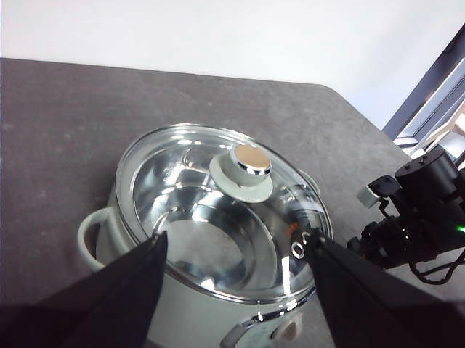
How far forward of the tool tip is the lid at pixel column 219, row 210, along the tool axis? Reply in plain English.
To be level with the lid at pixel column 219, row 210, the gripper must still advance 290 millimeters.
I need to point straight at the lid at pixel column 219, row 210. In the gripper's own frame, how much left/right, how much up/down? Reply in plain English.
In the gripper frame, pointing the fingers straight at the lid at pixel column 219, row 210 calls for a shift of 26 millimeters to the left and 133 millimeters down.
